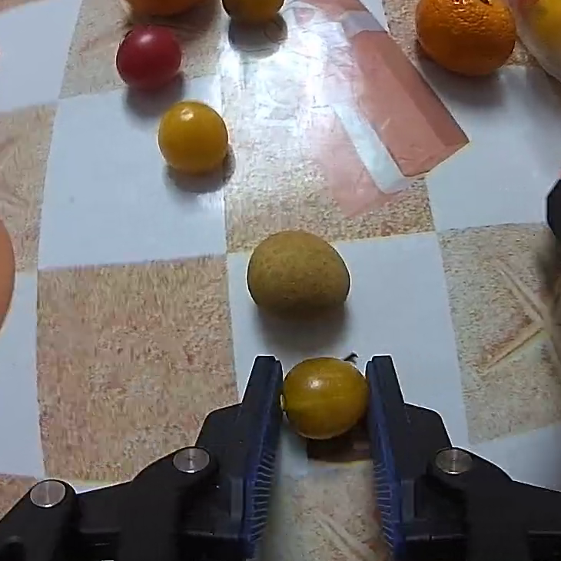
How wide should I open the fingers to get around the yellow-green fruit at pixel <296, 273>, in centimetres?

2.5

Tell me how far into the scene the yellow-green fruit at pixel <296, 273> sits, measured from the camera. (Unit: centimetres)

11.4

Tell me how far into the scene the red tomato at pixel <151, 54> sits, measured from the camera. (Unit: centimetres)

14.0

